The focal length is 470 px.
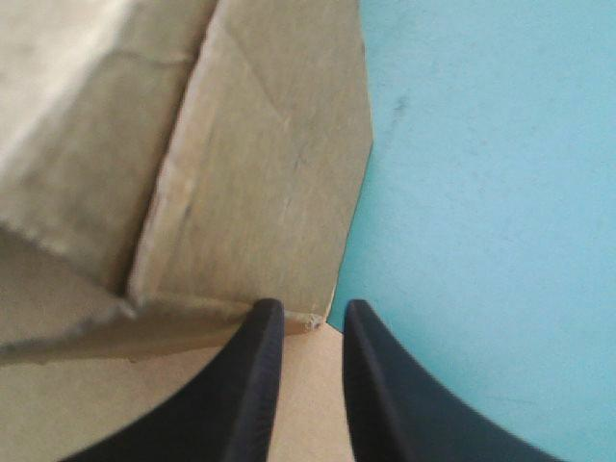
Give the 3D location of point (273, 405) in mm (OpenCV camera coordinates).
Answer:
(-7, 44, 107)

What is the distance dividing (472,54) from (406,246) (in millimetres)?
113

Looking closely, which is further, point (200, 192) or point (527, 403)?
point (527, 403)

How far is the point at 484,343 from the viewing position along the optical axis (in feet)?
0.740

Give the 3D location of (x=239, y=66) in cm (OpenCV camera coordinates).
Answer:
(-1.2, -2.6, 8.7)

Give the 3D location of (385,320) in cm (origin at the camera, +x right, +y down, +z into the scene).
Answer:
(3.9, 5.5, 23.4)

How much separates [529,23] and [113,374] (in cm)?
28.7

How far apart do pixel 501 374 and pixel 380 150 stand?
124mm

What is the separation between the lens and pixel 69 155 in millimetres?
62

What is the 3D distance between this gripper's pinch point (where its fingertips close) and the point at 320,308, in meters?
0.087

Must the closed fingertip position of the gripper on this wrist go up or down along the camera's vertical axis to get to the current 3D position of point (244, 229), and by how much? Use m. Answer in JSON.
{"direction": "up", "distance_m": 0.028}

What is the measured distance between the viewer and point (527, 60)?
0.257 metres

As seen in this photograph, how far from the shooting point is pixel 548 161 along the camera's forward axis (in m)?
0.243

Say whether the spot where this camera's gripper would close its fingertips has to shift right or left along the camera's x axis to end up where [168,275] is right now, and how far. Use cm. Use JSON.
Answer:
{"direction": "left", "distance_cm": 2.5}

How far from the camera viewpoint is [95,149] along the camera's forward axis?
65 mm

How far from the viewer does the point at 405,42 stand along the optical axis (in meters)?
0.269

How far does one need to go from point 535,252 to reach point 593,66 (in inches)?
4.13

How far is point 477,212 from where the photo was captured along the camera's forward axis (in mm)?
241

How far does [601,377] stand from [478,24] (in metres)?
0.189

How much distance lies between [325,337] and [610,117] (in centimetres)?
18.2

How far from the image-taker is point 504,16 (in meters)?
0.265

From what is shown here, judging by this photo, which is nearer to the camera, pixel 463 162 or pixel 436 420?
pixel 436 420

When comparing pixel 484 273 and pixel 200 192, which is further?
pixel 484 273

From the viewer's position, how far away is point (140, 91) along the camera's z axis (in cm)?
6.9

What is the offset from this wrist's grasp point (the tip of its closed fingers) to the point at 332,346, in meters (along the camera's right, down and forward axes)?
(0.011, 0.035, 0.109)
